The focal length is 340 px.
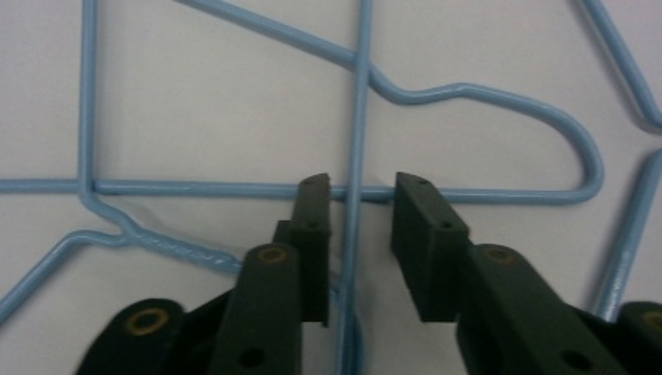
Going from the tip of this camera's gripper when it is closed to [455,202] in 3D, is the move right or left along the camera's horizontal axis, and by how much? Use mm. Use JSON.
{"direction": "right", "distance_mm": 33}

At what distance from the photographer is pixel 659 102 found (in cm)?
11.9

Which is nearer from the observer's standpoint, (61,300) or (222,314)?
(222,314)

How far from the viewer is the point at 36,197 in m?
0.116

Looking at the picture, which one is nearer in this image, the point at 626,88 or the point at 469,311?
the point at 469,311

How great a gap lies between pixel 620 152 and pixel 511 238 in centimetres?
5.0

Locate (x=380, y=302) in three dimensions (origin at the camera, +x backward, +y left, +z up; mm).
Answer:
(-107, -16, -36)

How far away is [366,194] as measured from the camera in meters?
0.113

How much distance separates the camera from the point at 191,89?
0.122 metres

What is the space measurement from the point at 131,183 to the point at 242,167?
0.038m

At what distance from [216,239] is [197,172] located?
0.079 feet

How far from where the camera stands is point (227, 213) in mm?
113

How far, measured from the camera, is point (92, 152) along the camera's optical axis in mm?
118

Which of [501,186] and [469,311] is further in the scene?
[501,186]

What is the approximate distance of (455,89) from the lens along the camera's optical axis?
11.8 centimetres

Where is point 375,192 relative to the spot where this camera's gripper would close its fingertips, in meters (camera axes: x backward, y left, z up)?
(0.000, -0.006, 0.007)

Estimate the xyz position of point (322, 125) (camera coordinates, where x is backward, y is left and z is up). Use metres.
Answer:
(-0.118, 0.002, 0.022)

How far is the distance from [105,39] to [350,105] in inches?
3.75

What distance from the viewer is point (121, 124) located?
0.120 meters

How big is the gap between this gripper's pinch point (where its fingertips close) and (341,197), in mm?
7

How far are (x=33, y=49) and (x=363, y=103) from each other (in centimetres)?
12.4

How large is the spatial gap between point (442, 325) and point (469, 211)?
0.037 metres

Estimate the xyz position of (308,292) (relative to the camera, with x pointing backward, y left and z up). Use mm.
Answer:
(-72, 5, -22)

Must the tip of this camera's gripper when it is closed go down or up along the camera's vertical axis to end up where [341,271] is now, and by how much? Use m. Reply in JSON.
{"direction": "down", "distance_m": 0.018}

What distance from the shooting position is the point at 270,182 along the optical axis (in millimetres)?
115
